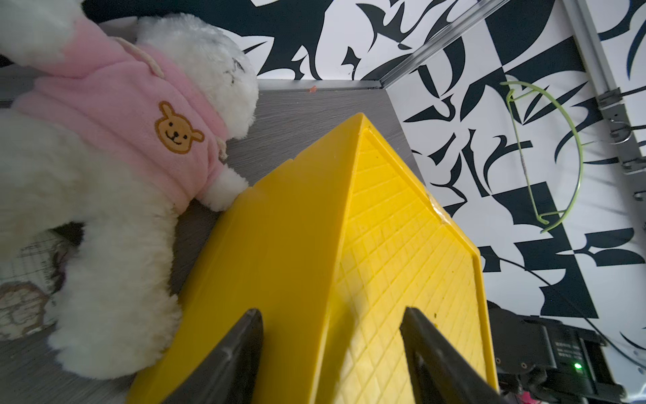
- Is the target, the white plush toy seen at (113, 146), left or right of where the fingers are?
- Left, no doubt.
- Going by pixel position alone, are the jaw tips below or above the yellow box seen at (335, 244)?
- In the photo, the jaw tips are below the yellow box seen at (335, 244).
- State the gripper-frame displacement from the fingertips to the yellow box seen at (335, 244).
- Estimate: 0.1 in to the right, 1.1 in up and 0.6 in forward.
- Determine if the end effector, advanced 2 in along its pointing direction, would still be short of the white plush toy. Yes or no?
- yes
